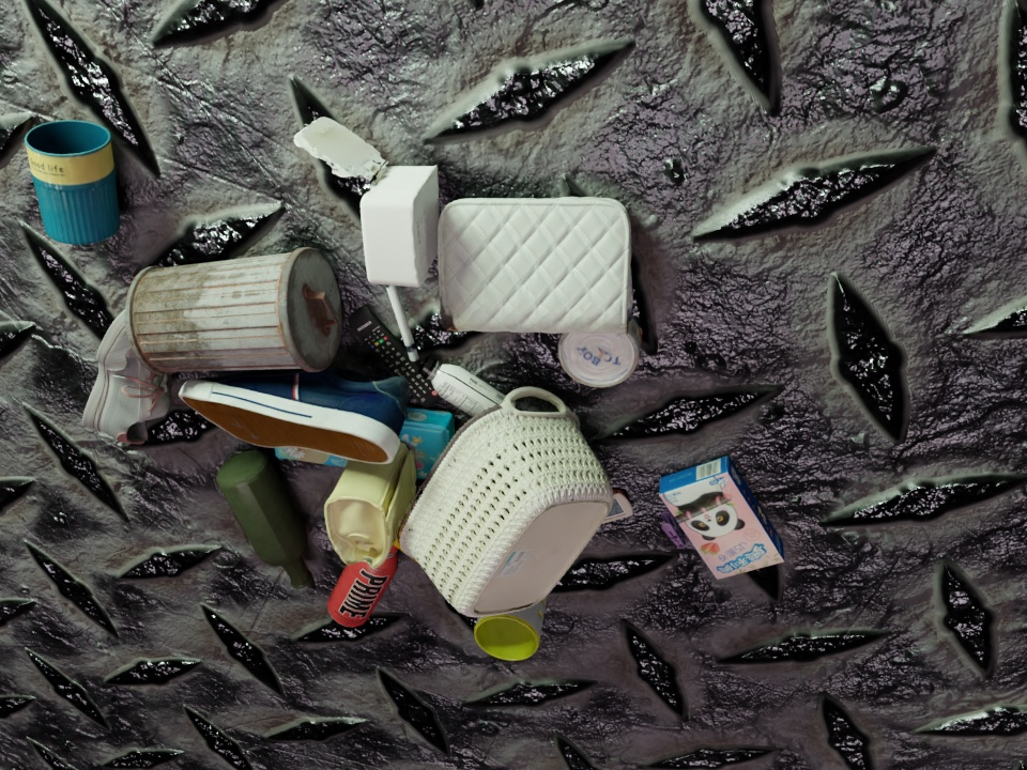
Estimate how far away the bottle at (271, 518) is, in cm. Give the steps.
Edges: (236, 453), (306, 587)
Real span across the view ~ 19.9 cm
Apparent span = sqrt((306 - 236)**2 + (587 - 453)**2) = 151 px
Focal length ~ 980 px
Depth = focal length * real span / apparent span = 980 * 19.9 / 151 = 129.2 cm
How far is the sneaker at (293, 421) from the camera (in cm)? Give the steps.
Edges: (179, 394), (406, 413)
Real span across the view ~ 25.6 cm
Apparent span = sqrt((406 - 179)**2 + (413 - 394)**2) = 228 px
Depth = focal length * real span / apparent span = 980 * 25.6 / 228 = 110.0 cm
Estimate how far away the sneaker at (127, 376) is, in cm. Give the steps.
Edges: (126, 306), (96, 432)
Real span across the view ~ 15.4 cm
Apparent span = sqrt((126 - 96)**2 + (432 - 306)**2) = 130 px
Depth = focal length * real span / apparent span = 980 * 15.4 / 130 = 116.1 cm
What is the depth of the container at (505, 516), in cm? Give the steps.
Edges: (576, 417), (440, 592)
Real span across the view ~ 24.6 cm
Apparent span = sqrt((576 - 440)**2 + (592 - 417)**2) = 222 px
Depth = focal length * real span / apparent span = 980 * 24.6 / 222 = 108.6 cm
